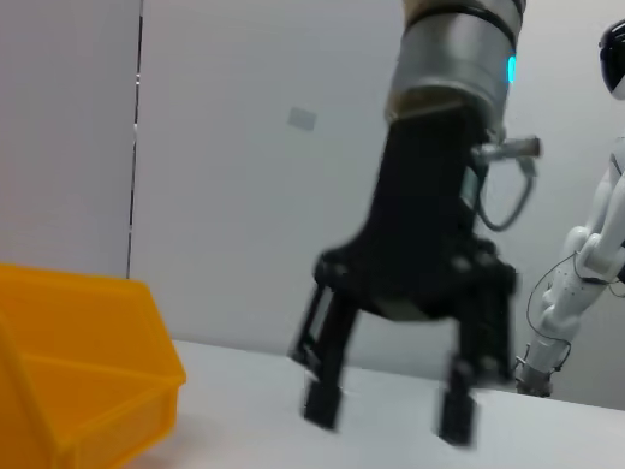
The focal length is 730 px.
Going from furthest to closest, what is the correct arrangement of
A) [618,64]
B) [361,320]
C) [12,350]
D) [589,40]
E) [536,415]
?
[589,40] > [618,64] > [361,320] > [536,415] > [12,350]

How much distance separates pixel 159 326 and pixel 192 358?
29.9 cm

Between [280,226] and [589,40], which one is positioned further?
[589,40]

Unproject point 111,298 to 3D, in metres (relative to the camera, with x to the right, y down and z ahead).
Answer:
(-0.134, 0.043, 0.490)

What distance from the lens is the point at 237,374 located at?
0.724 meters

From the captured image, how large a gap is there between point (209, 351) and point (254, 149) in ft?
0.756

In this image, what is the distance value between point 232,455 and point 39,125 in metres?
0.372

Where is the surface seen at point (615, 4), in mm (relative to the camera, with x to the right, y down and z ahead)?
(960, -728, 2360)

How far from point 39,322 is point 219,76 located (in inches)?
15.99

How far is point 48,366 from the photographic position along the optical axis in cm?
50.0

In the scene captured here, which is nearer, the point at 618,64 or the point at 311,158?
the point at 311,158

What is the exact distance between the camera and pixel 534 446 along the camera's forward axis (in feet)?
1.924

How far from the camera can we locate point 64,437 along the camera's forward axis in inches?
14.32

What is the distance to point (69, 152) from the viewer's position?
2.445ft

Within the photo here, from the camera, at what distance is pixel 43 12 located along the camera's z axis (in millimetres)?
690

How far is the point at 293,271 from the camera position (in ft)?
2.680

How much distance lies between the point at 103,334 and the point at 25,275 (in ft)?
0.233

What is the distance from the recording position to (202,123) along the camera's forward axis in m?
0.832

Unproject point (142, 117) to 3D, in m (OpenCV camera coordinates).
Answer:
(-0.195, -0.134, 0.848)

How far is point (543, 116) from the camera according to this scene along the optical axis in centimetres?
242.4

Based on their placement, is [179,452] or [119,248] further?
[119,248]

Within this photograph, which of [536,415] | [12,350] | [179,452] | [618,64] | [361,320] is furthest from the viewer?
[618,64]

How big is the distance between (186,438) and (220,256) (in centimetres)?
31.8
